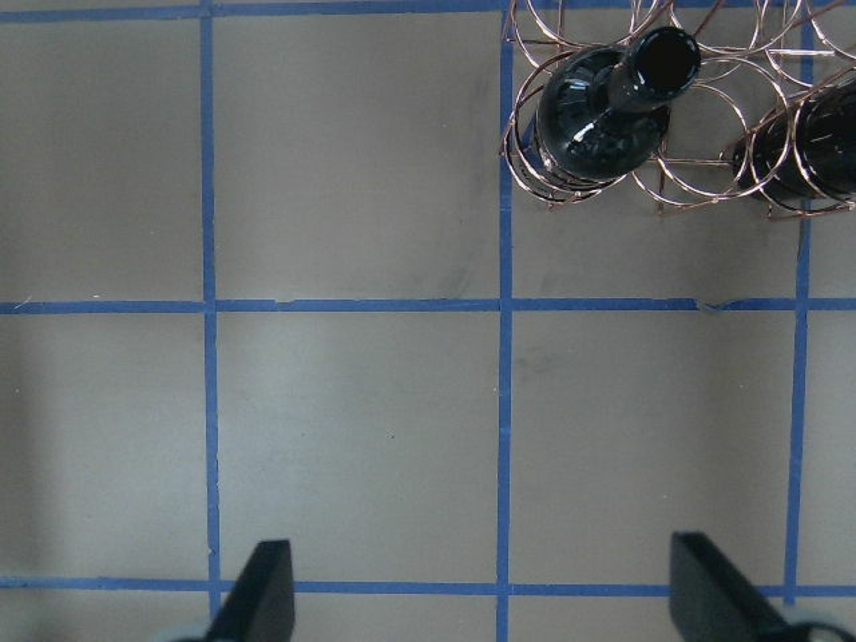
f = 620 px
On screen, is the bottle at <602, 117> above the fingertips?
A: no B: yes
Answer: B: yes
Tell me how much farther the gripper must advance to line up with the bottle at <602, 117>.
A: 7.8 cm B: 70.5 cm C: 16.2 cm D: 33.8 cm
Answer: C: 16.2 cm
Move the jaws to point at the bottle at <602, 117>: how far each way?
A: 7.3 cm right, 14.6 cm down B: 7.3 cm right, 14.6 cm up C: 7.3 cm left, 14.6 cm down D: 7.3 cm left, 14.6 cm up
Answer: B: 7.3 cm right, 14.6 cm up
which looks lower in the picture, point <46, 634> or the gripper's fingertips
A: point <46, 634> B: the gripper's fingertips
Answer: A: point <46, 634>
